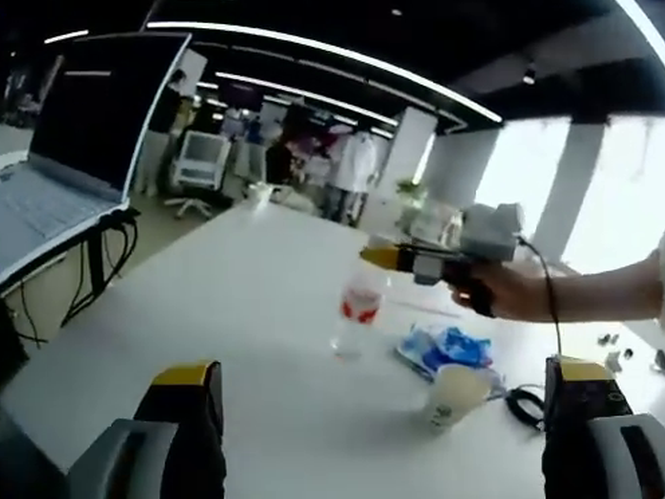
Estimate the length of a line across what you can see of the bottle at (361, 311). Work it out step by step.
True span ~ 4.8 cm
Endpoints: (339, 305), (375, 316)
Span in the image = sqrt((375 - 339)**2 + (316 - 305)**2) = 38 px
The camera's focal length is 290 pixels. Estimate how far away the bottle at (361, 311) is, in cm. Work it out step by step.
Distance from the camera = focal length * true span / span in the image = 290 * 4.8 / 38 = 36.6 cm
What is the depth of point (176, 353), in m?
0.275
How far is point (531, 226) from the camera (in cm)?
325.6
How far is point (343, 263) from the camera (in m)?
0.805
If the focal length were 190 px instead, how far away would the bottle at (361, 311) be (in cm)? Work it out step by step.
Distance from the camera = focal length * true span / span in the image = 190 * 4.8 / 38 = 24.0 cm
